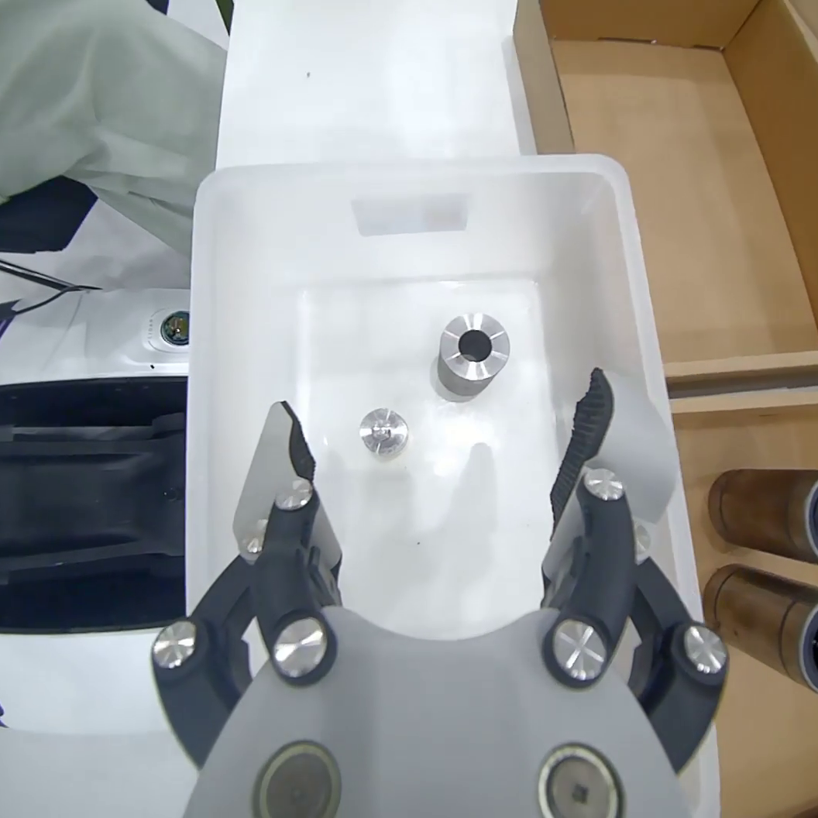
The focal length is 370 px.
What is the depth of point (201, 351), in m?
0.15
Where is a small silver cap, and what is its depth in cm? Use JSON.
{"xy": [385, 431], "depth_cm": 19.2}
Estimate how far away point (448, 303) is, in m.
0.26
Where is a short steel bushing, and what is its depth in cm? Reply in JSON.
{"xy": [475, 362], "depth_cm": 20.0}
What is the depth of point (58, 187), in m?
0.38
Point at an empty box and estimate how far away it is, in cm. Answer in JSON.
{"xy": [671, 194], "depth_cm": 28.2}
